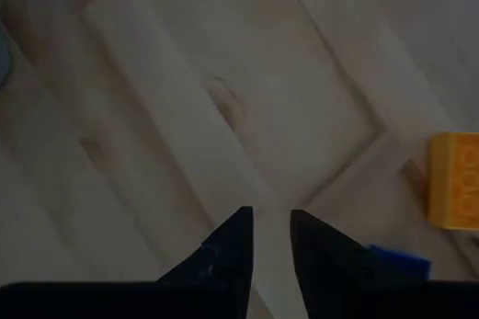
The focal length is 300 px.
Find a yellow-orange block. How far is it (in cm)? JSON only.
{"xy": [462, 152], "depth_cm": 19.6}
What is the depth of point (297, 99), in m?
0.211
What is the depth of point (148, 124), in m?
0.207
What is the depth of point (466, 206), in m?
0.192
